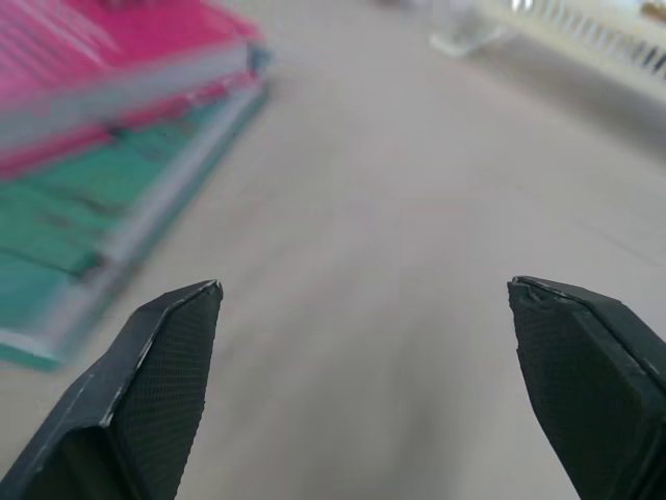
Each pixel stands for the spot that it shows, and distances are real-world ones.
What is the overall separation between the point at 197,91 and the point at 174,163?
5.4cm

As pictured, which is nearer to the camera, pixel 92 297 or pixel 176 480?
pixel 176 480

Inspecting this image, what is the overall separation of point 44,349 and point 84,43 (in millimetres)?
146

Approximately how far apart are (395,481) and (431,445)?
1.6 cm

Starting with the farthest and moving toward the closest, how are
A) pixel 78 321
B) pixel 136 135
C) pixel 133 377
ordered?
pixel 136 135
pixel 78 321
pixel 133 377

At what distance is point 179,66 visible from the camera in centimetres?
20.8

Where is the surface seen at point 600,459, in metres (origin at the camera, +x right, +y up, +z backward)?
(0.043, -0.033, -0.065)

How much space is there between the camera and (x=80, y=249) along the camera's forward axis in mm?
155

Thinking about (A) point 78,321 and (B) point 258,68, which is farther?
(B) point 258,68

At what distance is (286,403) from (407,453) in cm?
4.1

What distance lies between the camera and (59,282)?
14.5cm

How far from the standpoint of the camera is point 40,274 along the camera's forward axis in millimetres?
146

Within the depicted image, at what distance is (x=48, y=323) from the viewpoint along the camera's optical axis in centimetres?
13.8

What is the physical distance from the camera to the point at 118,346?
0.066 meters

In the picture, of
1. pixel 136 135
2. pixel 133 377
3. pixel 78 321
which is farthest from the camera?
pixel 136 135

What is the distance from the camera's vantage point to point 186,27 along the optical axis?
22.2 cm

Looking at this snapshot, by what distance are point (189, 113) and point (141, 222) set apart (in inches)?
2.98

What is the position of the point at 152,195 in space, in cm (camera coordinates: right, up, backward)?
(-7.8, 2.5, -18.2)

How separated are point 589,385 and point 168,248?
0.165 m

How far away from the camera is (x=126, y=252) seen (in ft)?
0.550

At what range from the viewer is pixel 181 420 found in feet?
0.240

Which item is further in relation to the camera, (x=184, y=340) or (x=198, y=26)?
(x=198, y=26)

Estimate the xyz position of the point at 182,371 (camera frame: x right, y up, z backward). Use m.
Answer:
(-0.027, -0.022, -0.076)
